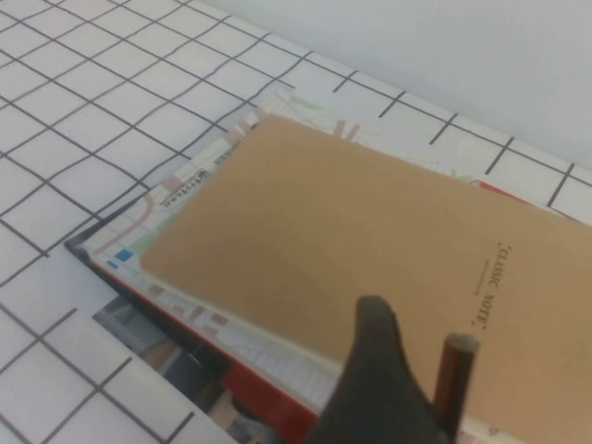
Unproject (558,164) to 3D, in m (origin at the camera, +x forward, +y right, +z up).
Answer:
(0.425, 0.203, 0.048)

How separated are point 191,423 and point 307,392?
71mm

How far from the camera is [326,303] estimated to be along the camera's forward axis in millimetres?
267

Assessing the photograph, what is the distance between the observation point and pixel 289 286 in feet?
0.894

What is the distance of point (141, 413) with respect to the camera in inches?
11.26

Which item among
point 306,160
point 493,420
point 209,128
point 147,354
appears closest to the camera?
point 493,420

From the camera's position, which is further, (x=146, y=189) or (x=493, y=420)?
(x=146, y=189)

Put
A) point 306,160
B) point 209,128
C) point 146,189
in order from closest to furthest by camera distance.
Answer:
point 306,160 < point 146,189 < point 209,128

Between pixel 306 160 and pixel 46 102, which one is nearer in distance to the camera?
pixel 306 160

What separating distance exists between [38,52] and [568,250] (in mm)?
448

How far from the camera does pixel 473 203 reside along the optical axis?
0.318 m

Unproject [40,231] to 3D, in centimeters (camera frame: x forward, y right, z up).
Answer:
(36.1, -15.9, -0.2)

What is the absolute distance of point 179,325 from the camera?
26.8 centimetres

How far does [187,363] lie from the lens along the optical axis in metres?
0.267

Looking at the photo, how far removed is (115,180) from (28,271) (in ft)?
0.289

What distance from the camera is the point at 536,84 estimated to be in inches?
16.08

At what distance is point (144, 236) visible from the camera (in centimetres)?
29.2

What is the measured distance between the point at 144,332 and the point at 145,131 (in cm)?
20.4

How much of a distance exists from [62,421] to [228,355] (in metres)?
0.098

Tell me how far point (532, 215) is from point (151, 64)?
338 millimetres

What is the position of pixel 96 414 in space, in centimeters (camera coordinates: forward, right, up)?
(28.7, -9.8, -9.5)

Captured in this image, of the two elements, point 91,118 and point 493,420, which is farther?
point 91,118

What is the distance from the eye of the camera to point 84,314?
1.051 feet
